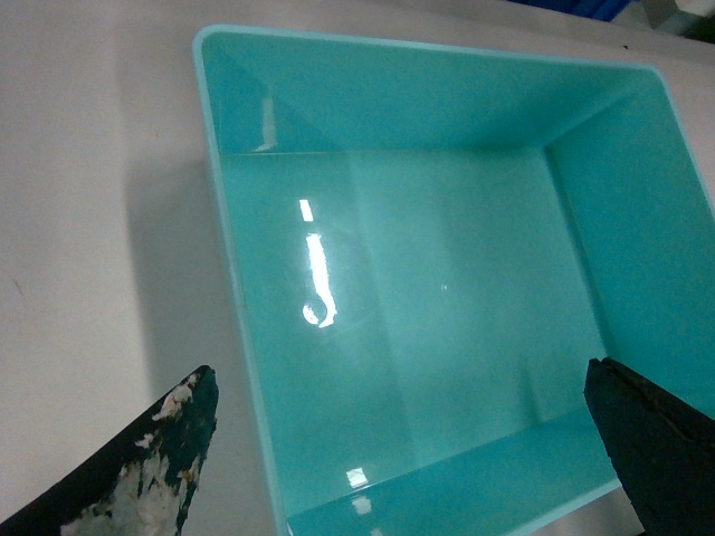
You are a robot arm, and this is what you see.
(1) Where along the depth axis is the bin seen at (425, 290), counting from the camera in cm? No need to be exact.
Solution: 31 cm from the camera.
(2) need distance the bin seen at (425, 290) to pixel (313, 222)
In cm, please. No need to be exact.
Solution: Somewhere around 9 cm.
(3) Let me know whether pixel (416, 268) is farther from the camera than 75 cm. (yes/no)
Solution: No.
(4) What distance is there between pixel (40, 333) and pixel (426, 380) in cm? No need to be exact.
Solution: 22 cm
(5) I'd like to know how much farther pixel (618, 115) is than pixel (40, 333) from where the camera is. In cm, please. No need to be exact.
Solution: Close to 11 cm.
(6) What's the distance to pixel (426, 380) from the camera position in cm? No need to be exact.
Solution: I'd estimate 29 cm.
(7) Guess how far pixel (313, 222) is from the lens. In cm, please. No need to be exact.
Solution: Maybe 29 cm.
